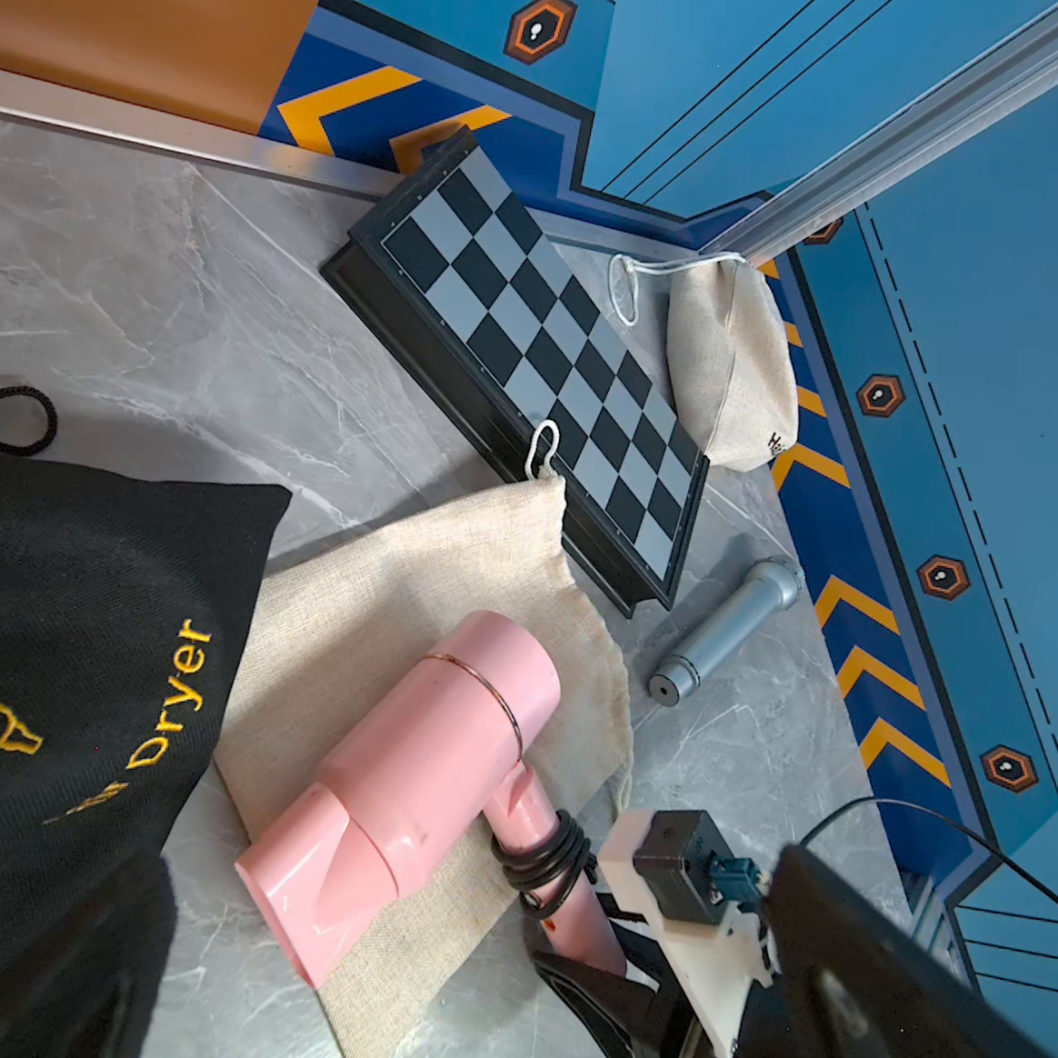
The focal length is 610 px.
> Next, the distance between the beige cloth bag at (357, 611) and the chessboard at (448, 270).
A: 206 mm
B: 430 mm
A
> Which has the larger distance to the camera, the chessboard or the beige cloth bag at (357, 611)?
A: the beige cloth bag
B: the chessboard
B
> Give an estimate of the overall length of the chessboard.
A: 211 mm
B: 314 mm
B
